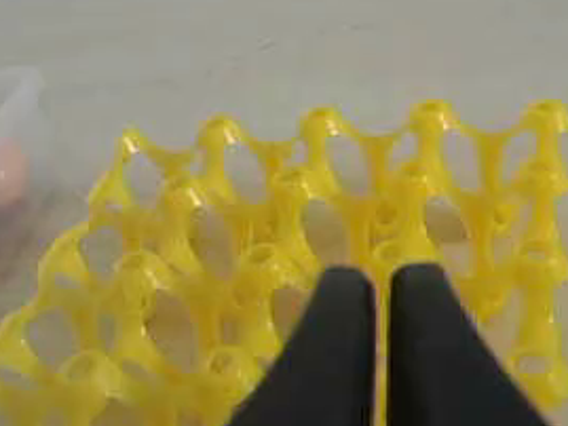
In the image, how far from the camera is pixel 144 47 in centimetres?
66.3

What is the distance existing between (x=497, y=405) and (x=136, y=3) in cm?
66.9

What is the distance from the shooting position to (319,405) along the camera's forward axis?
0.292 ft

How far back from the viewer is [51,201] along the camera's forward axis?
1.766 ft

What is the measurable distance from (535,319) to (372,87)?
233mm

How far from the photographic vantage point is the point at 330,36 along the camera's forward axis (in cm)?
62.0

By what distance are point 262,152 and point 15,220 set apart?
0.146m

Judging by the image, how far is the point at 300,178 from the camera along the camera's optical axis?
41.2 cm

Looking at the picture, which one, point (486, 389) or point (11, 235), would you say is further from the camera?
point (11, 235)

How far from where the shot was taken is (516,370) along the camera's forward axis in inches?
14.00

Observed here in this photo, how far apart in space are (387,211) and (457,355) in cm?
32.5

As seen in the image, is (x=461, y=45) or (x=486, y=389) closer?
(x=486, y=389)

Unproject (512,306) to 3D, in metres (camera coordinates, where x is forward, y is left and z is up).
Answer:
(0.385, -0.084, -0.034)

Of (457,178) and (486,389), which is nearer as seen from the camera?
(486,389)

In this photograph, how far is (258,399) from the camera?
9.2cm

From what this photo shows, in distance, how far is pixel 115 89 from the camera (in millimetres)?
625

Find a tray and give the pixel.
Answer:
[138,292]

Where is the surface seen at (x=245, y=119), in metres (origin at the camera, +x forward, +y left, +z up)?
(0.561, 0.021, 0.050)
